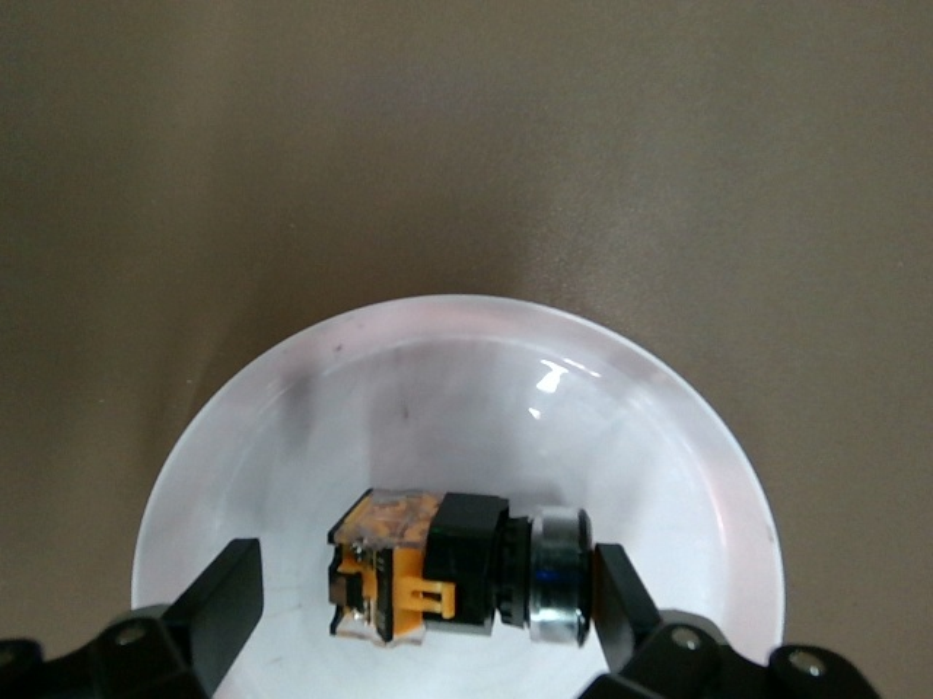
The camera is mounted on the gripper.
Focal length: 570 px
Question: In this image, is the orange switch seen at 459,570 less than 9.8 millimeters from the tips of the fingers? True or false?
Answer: False

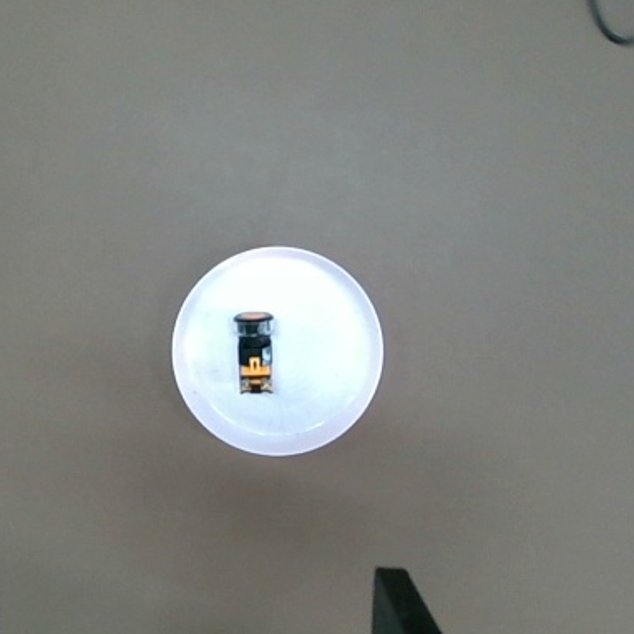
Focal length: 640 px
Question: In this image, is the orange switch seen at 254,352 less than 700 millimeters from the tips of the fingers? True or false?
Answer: True

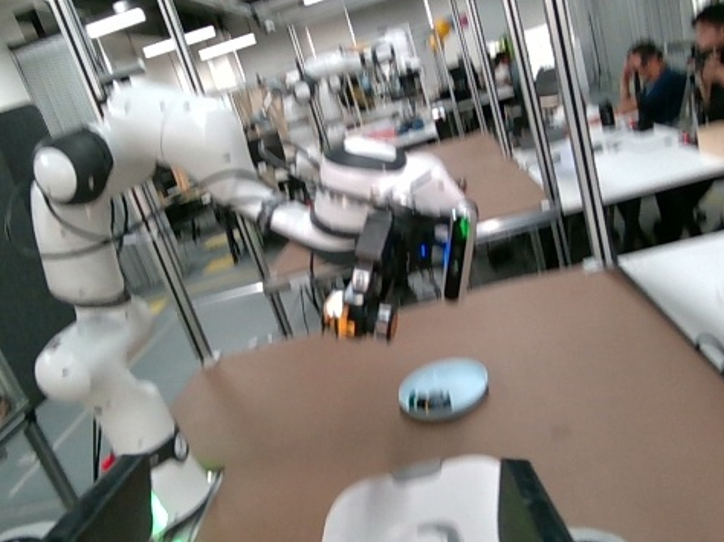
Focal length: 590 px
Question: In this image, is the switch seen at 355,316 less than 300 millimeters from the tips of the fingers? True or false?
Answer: False

